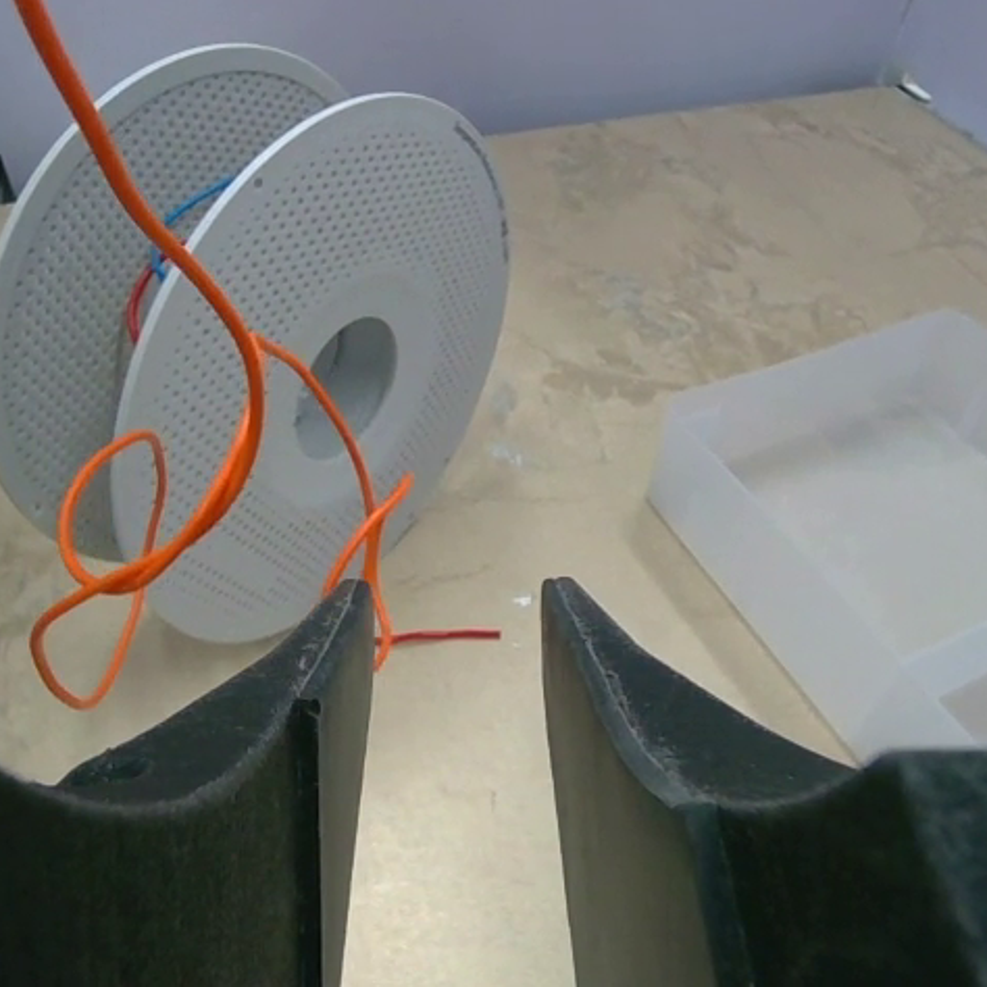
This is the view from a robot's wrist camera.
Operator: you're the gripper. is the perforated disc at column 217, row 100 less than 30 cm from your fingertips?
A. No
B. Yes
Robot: B.
